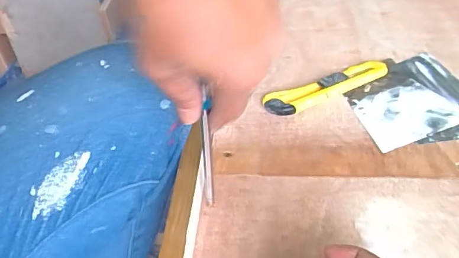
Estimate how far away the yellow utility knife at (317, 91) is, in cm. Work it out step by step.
Edge pixels: (264, 108), (389, 68)
Actual size across the line of sight: about 13.9 cm
Apparent size = sqrt((389 - 264)^2 + (108 - 68)^2) = 131 px
Focal length: about 450 px
Depth = focal length * actual size / apparent size = 450 * 13.9 / 131 = 47.7 cm
